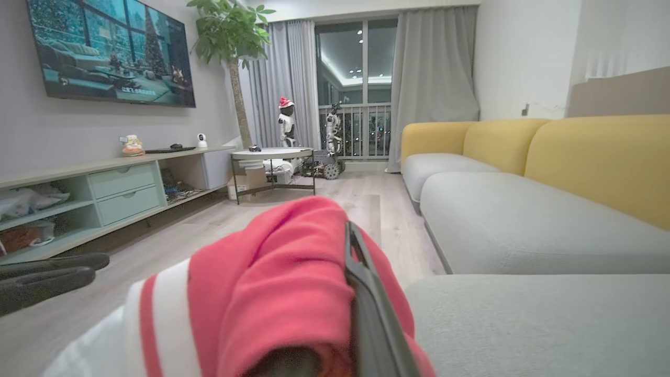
From the camera, how far is point (280, 65)?
12.0 ft
distance from point (400, 50) to point (205, 88)?
8.2 ft
Is the separation between point (522, 337) and the camera under 0.92 ft?
no
I'd like the distance from the camera to point (353, 131).
13.5 ft
Camera-to-point (205, 88) range?
8.9 ft
